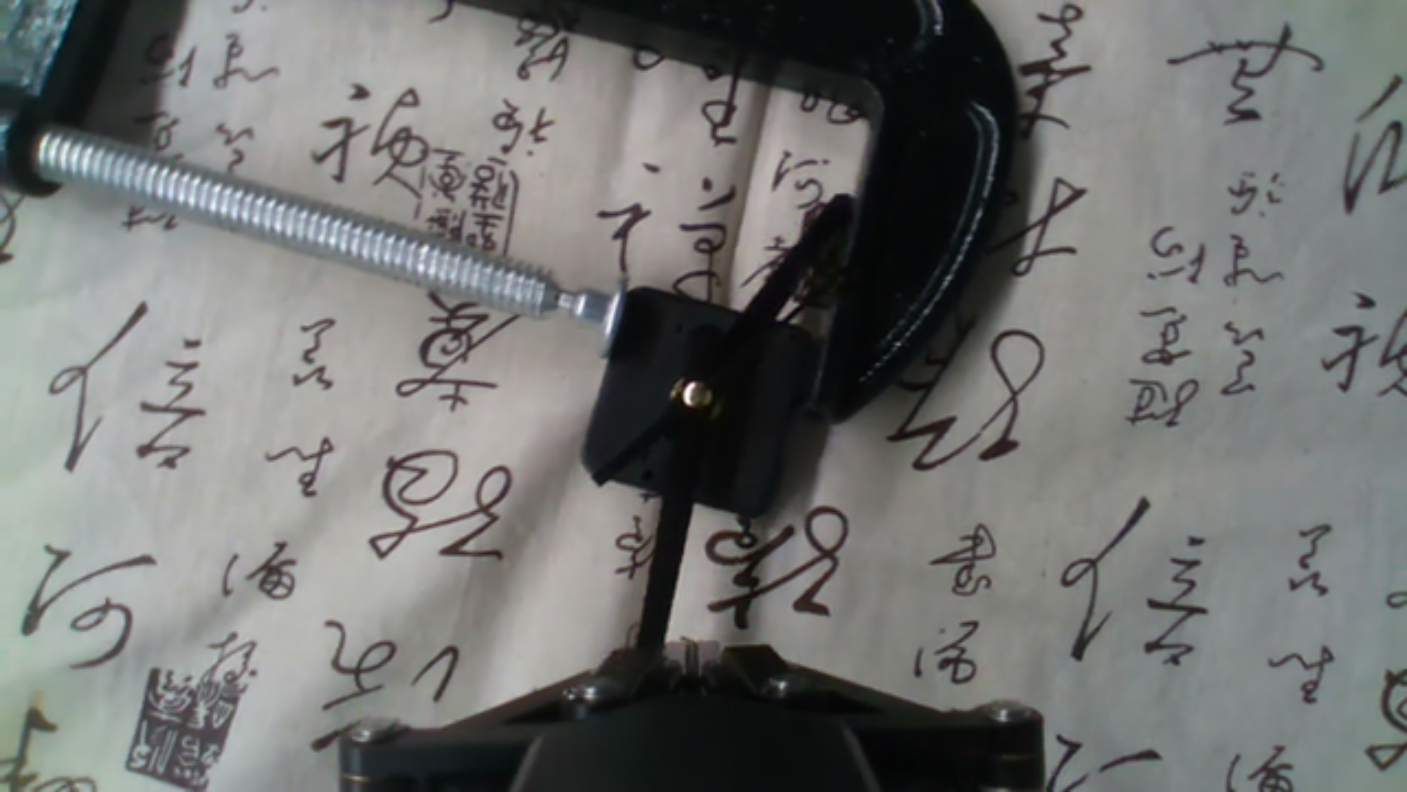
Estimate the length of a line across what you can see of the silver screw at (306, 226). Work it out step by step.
Actual size ≈ 15.8 cm
Edges: (35, 146), (617, 319)
Size in pixels = √((617 - 35)² + (319 - 146)²) = 607 px
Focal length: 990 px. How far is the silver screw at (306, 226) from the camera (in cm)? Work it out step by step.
Depth = focal length · actual size / size in pixels = 990 · 15.8 / 607 = 25.8 cm
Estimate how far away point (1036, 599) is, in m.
0.281
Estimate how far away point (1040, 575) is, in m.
0.281
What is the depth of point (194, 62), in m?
0.287
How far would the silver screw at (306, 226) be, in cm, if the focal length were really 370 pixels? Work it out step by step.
Depth = focal length · actual size / size in pixels = 370 · 15.8 / 607 = 9.6 cm
